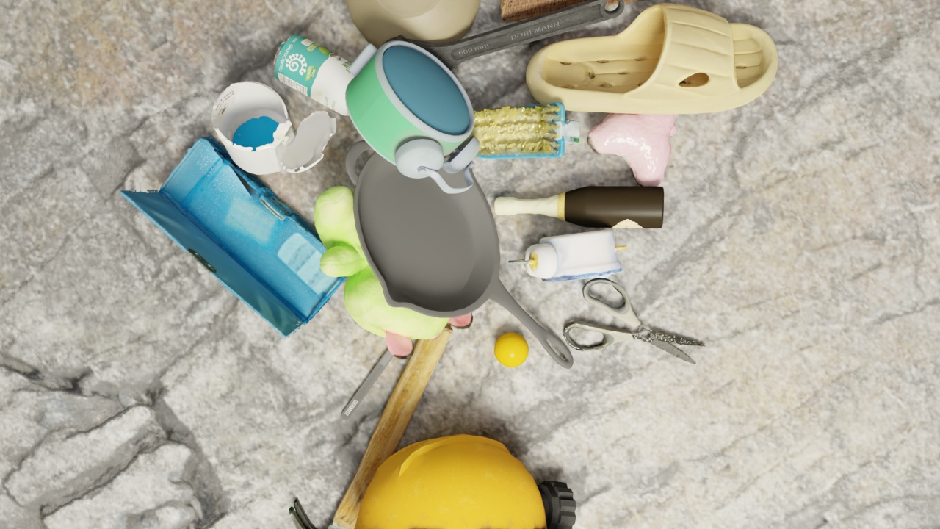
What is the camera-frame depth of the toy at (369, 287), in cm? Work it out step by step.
Edges: (320, 194), (431, 339)
Actual size across the view ≈ 19.9 cm
Size in pixels = √((431 − 320)² + (339 − 194)²) = 183 px
Focal length ≈ 670 px
Depth = focal length × actual size ÷ size in pixels = 670 × 19.9 ÷ 183 = 72.9 cm
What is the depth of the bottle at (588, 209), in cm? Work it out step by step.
Edges: (493, 206), (663, 206)
Actual size across the view ≈ 18.8 cm
Size in pixels = 663 − 493 = 170 px
Depth = focal length × actual size ÷ size in pixels = 670 × 18.8 ÷ 170 = 74.1 cm
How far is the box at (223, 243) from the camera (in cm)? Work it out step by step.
Edges: (172, 171), (324, 304)
Actual size across the view ≈ 22.1 cm
Size in pixels = √((324 − 172)² + (304 − 171)²) = 202 px
Depth = focal length × actual size ÷ size in pixels = 670 × 22.1 ÷ 202 = 73.3 cm
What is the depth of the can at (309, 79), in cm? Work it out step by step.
Edges: (288, 38), (348, 114)
Actual size across the view ≈ 10.7 cm
Size in pixels = √((348 − 288)² + (114 − 38)²) = 97 px
Depth = focal length × actual size ÷ size in pixels = 670 × 10.7 ÷ 97 = 73.9 cm
